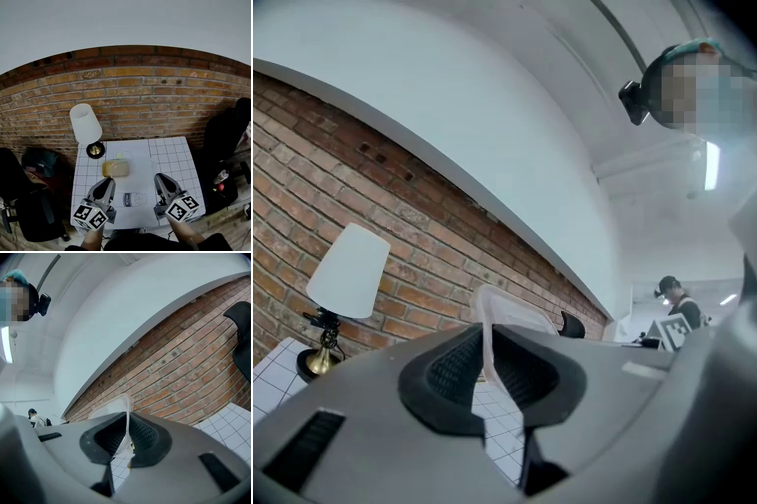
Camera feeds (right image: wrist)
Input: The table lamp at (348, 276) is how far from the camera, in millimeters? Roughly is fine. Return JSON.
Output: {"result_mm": 186}
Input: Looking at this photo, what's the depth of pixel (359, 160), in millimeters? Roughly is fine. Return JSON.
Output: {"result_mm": 299}
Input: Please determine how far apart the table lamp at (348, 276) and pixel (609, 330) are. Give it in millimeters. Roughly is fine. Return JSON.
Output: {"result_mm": 2952}
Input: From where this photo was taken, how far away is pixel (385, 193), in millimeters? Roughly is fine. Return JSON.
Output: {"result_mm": 365}
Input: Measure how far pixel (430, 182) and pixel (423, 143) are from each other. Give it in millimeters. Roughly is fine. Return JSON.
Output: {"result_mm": 153}
